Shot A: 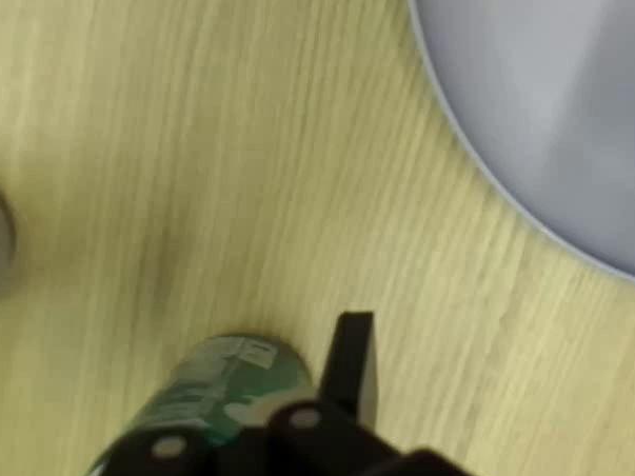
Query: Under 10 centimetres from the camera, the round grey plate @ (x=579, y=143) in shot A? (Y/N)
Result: N.
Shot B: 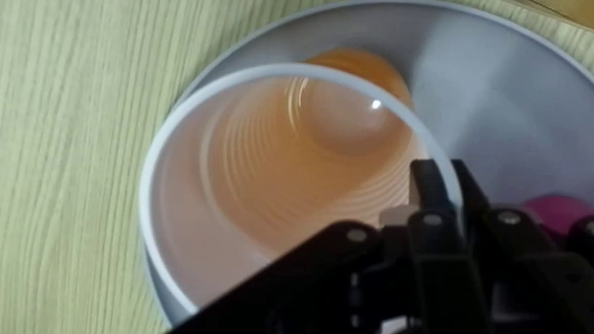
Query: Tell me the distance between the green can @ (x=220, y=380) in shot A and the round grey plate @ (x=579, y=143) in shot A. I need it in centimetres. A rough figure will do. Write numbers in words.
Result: Sixteen centimetres.
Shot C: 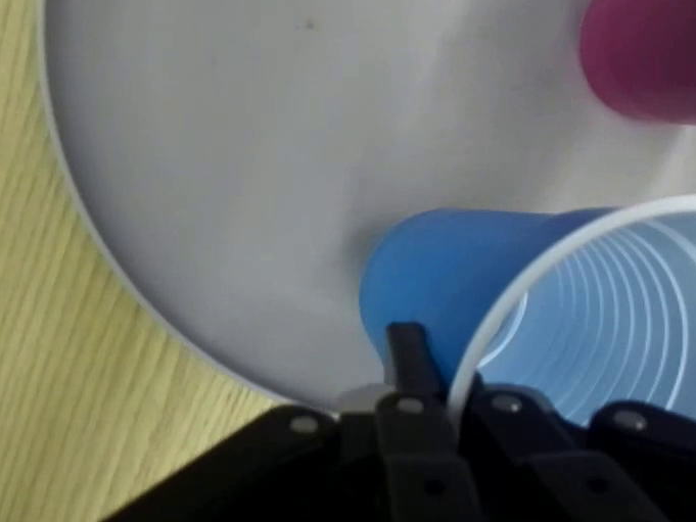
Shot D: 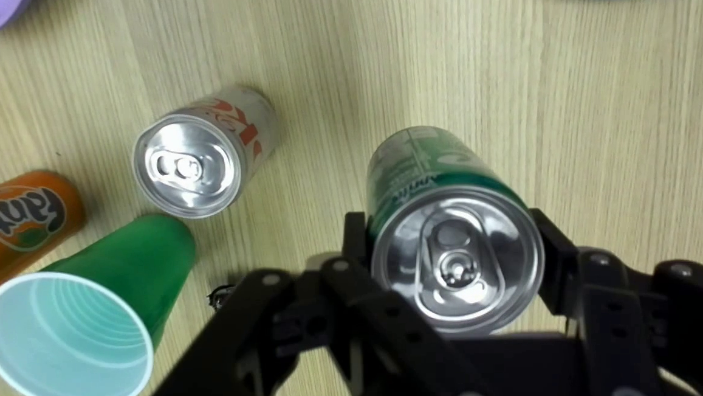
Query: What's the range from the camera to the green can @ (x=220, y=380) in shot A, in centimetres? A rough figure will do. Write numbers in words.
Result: Twenty-seven centimetres.
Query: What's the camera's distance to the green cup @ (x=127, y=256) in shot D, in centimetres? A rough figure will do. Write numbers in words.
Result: Twenty-seven centimetres.
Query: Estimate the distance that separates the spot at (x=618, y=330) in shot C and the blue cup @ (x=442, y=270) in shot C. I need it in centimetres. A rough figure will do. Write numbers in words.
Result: Six centimetres.
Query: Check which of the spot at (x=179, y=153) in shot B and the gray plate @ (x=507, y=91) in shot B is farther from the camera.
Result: The gray plate @ (x=507, y=91) in shot B.
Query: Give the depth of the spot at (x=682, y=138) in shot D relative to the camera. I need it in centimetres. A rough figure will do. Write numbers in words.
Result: Thirty-one centimetres.
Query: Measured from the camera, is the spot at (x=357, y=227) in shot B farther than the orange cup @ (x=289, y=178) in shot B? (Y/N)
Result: N.
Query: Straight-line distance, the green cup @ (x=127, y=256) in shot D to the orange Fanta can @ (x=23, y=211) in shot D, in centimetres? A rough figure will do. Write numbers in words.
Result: Eight centimetres.
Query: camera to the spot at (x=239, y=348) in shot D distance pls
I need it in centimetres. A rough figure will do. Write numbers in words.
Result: Nine centimetres.
